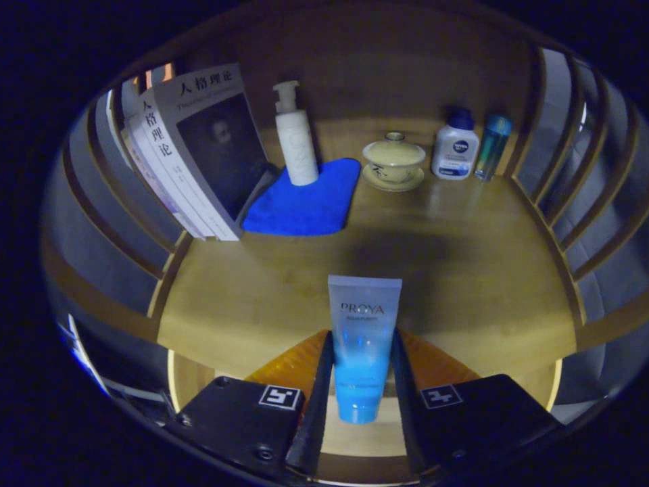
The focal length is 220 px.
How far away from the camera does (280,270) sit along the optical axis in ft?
0.76

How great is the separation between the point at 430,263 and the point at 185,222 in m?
0.30

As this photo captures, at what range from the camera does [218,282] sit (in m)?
0.24

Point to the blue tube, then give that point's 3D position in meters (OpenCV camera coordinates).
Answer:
[361,344], at (0.021, 0.074, 0.123)

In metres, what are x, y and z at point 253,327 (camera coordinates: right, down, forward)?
(-0.074, 0.093, 0.193)

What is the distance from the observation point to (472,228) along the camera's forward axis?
215 mm

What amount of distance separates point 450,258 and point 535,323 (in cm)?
13.0

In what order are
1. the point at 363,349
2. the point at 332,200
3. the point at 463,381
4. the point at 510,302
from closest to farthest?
the point at 463,381 → the point at 363,349 → the point at 510,302 → the point at 332,200

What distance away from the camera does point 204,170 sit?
198mm

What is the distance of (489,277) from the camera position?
0.560ft

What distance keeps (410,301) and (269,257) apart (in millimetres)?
161

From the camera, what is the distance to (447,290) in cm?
17.6

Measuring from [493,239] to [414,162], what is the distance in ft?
0.46

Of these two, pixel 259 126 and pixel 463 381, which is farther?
pixel 259 126

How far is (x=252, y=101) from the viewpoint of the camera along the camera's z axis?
0.23 m

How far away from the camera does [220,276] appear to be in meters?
0.24

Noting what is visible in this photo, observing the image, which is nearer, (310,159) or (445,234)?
(445,234)

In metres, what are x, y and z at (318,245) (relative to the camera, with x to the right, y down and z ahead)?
(-0.007, 0.002, 0.243)
